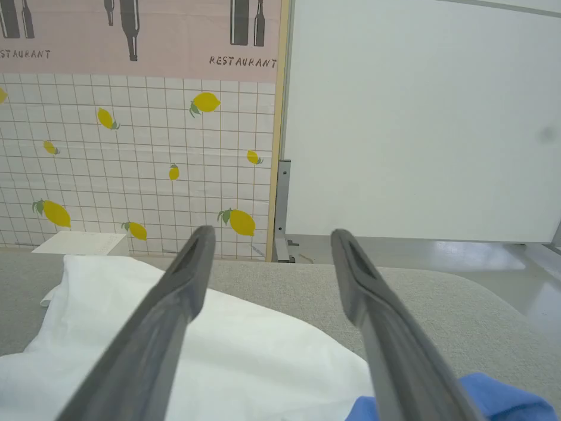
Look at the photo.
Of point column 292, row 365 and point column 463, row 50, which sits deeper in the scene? point column 463, row 50
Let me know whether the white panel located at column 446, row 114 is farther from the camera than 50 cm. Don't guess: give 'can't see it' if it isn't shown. yes
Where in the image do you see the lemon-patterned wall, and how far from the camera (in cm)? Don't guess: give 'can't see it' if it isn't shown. column 77, row 162, 81.8 cm
